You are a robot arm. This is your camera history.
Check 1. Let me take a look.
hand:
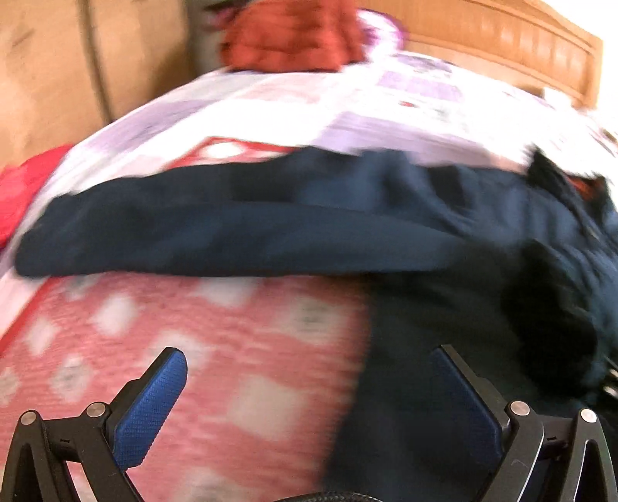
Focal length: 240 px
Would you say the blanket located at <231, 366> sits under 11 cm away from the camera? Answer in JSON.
{"result": false}

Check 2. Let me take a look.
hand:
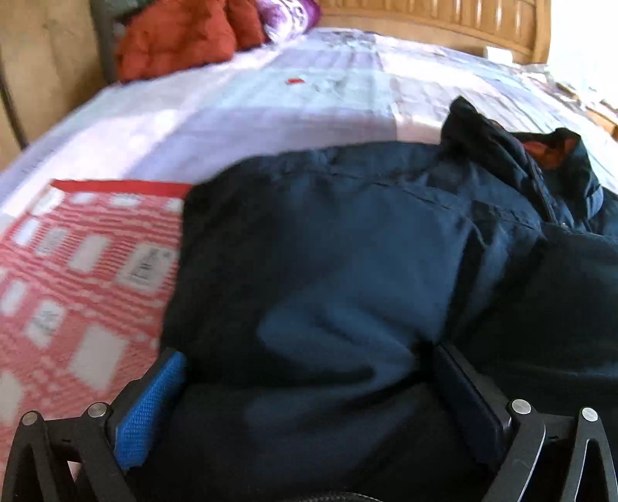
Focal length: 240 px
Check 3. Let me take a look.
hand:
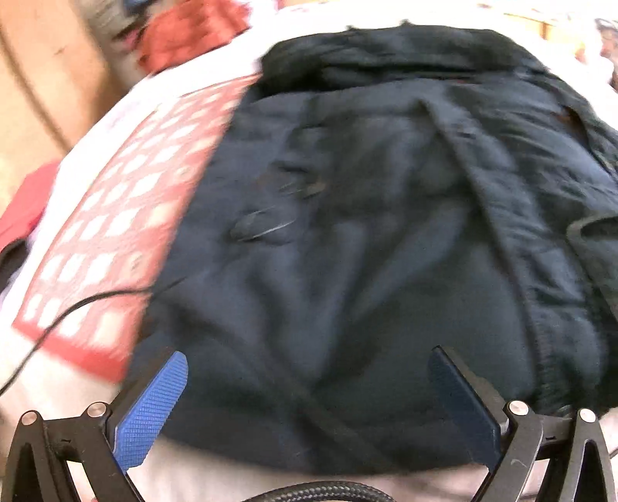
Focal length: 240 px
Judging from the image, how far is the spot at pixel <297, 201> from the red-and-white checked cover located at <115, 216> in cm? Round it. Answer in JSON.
{"result_cm": 28}

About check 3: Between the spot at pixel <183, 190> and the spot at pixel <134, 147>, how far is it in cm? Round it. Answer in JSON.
{"result_cm": 29}

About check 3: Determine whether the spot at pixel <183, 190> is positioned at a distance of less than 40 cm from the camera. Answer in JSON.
{"result": true}

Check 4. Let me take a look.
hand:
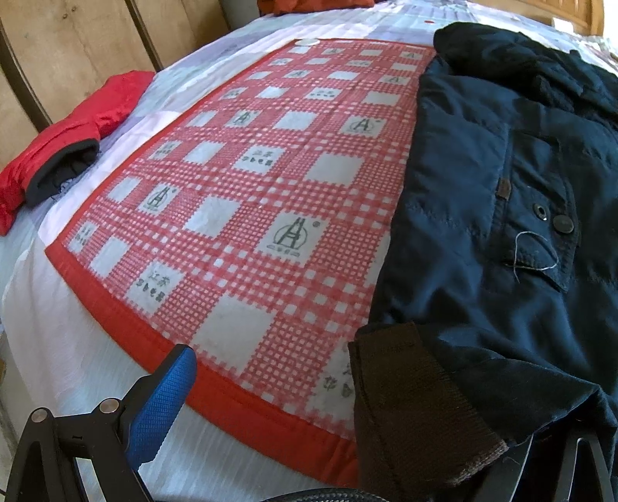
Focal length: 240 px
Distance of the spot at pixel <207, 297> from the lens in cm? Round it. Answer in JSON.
{"result_cm": 14}

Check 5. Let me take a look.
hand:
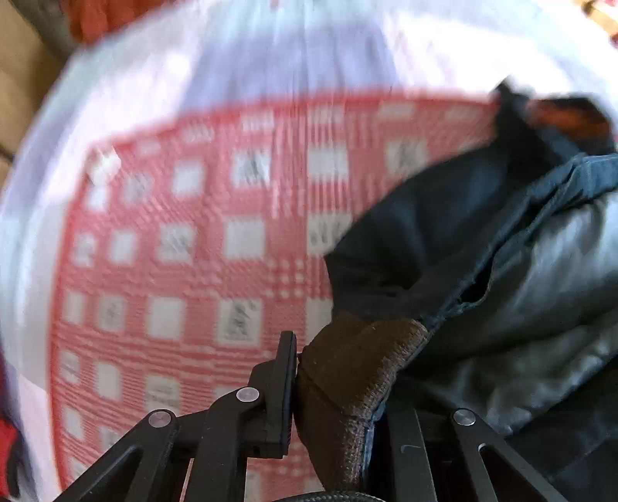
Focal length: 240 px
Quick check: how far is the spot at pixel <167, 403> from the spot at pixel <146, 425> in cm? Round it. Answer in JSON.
{"result_cm": 20}

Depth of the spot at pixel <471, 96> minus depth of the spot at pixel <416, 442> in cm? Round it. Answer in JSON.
{"result_cm": 21}

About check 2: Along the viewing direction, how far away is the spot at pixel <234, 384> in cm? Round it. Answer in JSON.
{"result_cm": 8}

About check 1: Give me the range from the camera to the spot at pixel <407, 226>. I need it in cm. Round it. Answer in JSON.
{"result_cm": 18}

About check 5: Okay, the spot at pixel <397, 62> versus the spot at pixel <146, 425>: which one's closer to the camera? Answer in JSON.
{"result": "spot at pixel <146, 425>"}

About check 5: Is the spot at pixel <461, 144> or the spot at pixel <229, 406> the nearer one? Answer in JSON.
{"result": "spot at pixel <229, 406>"}

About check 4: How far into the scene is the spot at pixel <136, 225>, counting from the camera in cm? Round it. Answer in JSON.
{"result_cm": 18}

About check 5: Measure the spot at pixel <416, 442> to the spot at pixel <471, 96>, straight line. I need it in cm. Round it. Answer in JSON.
{"result_cm": 43}

